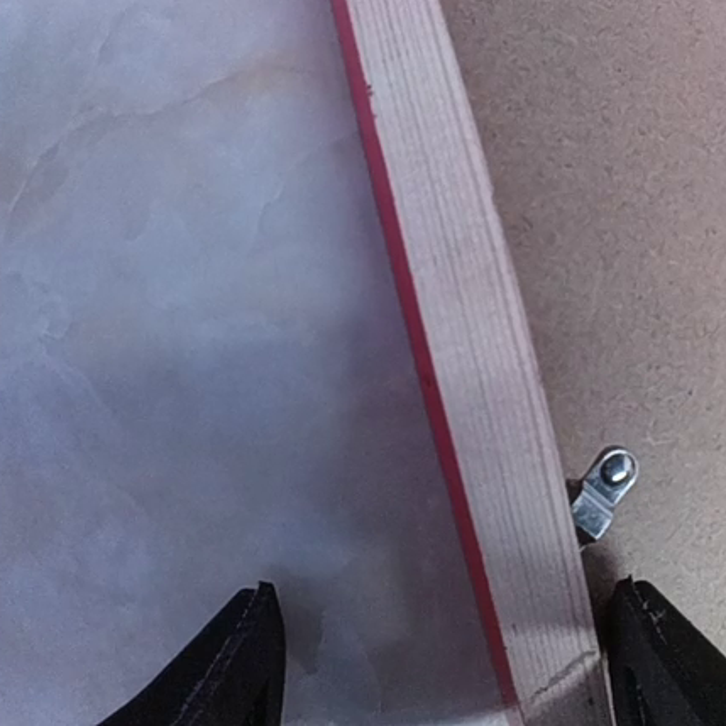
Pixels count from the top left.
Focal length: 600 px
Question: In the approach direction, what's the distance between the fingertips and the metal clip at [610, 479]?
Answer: Around 17 mm to go.

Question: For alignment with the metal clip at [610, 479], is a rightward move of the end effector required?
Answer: yes

